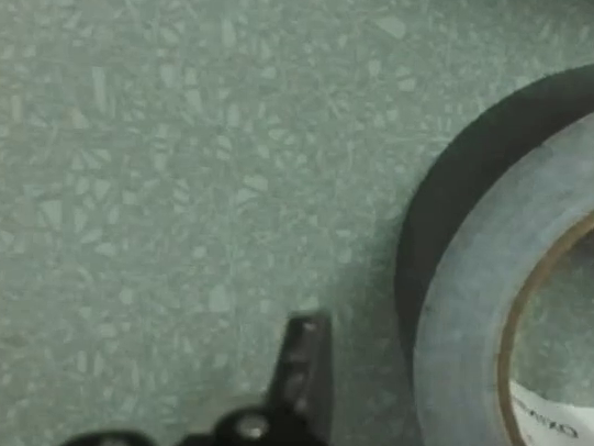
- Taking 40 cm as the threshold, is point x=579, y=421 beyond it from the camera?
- no
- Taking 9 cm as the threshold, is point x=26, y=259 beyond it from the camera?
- yes
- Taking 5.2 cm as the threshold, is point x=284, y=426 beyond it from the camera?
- yes
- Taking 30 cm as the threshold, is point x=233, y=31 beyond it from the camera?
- no
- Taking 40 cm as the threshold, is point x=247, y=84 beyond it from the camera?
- no
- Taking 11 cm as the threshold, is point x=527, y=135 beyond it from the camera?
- yes
